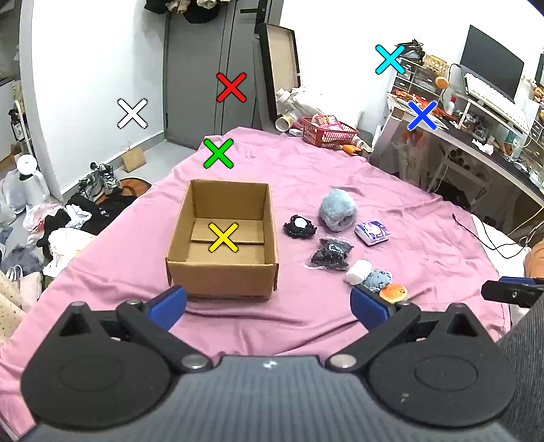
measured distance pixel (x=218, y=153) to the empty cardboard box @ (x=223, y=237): 0.321 m
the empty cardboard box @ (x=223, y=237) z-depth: 0.485 m
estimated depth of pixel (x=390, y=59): 0.892 m
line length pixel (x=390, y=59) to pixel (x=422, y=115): 0.461 m
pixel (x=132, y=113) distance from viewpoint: 1.312 m
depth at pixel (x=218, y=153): 0.697 m
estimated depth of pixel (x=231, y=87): 1.306 m
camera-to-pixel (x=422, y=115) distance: 0.680 m
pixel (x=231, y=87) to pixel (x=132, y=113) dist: 0.651 m
